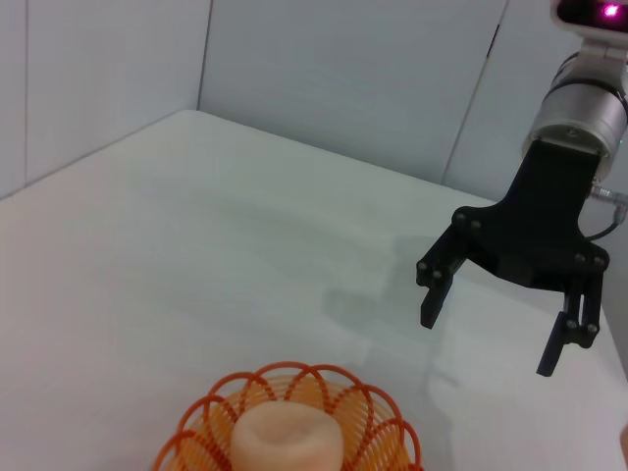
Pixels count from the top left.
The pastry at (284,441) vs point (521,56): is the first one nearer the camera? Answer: Yes.
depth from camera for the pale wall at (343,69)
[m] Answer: I'd estimate 0.840 m.
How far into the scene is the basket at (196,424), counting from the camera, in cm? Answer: 32.3 cm.
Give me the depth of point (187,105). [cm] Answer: The camera is 87.8 cm from point (187,105).
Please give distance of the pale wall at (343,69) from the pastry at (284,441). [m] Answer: It comes to 0.632 m.
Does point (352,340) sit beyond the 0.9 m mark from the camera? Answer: No.
